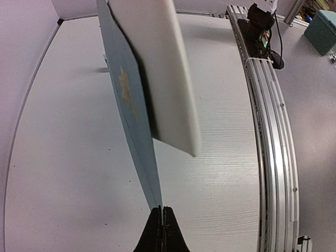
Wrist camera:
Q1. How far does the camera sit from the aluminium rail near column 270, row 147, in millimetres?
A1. 405 millimetres

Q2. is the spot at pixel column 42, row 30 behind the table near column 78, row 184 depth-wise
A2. Yes

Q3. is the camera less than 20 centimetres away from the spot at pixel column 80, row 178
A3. No

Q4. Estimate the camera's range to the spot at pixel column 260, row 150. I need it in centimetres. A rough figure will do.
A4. 41 centimetres

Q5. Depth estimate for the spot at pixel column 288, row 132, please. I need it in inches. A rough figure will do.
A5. 16 inches

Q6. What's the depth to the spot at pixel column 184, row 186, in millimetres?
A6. 386 millimetres

